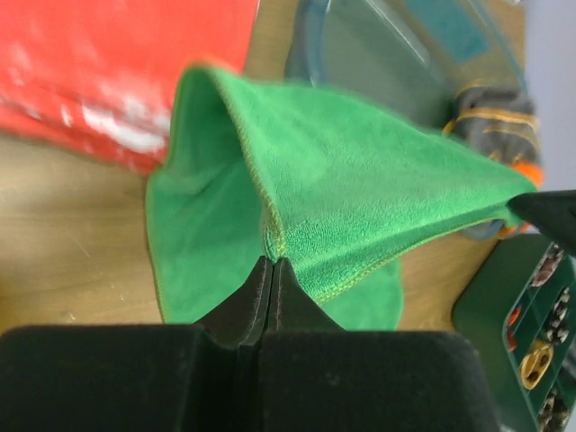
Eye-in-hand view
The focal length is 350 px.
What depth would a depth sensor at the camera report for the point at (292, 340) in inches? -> It's roughly 1.3 inches from the lens.
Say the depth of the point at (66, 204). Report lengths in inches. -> Its depth is about 10.4 inches.
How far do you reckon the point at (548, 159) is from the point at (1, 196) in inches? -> 32.0 inches
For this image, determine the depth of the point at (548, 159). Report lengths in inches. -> About 26.0 inches from the camera.
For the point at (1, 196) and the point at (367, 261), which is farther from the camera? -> The point at (1, 196) is further.
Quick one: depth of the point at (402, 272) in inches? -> The depth is 18.7 inches.
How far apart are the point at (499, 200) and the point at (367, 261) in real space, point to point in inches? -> That's roughly 5.3 inches.
